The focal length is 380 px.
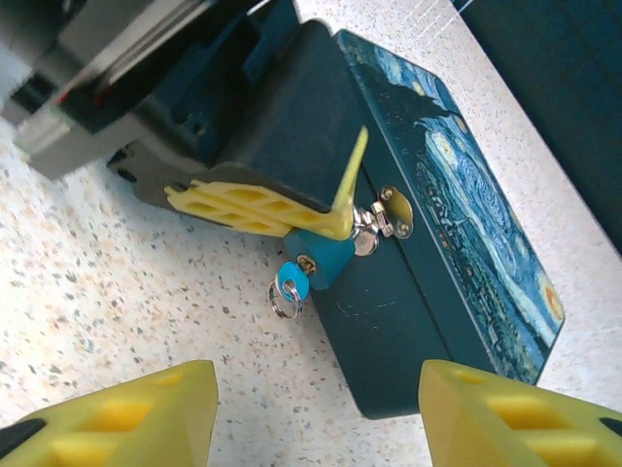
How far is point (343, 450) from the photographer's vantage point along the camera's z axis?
20.0cm

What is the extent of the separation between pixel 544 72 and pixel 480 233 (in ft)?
1.508

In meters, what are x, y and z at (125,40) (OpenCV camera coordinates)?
(-0.033, -0.035, 0.067)

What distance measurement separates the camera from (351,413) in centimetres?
21.1

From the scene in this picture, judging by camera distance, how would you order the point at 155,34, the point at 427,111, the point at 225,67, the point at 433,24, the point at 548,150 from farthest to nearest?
the point at 548,150
the point at 433,24
the point at 427,111
the point at 225,67
the point at 155,34

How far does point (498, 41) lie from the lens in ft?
1.756

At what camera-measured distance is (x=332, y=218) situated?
0.121 metres

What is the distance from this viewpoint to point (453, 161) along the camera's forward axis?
0.667ft

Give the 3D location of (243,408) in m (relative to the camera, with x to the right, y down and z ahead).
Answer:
(-0.033, 0.082, 0.181)

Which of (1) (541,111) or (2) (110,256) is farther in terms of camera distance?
(1) (541,111)

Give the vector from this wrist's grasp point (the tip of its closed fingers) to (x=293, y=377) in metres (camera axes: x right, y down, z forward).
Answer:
(-0.012, 0.040, 0.108)

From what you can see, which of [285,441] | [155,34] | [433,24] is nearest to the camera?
[155,34]

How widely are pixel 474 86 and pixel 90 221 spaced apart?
1.513ft

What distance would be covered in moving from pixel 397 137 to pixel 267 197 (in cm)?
8.6

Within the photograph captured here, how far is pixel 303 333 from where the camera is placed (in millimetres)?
214

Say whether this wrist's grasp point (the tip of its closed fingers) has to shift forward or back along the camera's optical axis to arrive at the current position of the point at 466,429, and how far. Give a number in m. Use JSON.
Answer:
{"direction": "back", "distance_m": 0.026}

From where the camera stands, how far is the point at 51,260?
16.2 centimetres

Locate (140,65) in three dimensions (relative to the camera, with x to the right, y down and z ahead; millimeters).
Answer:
(-36, -36, 78)

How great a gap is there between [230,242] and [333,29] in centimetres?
24.6

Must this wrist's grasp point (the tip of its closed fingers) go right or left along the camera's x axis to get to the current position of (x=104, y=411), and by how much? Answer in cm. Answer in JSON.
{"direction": "left", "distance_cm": 4.0}

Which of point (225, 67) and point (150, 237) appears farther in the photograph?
point (150, 237)

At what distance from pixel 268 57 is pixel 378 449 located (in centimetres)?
20.5

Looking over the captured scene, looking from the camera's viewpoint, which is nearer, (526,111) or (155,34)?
(155,34)

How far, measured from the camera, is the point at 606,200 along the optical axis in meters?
0.522

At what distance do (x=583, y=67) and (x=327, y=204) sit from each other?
21.69 inches

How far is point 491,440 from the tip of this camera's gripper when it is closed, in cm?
4.4

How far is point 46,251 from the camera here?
0.533 feet
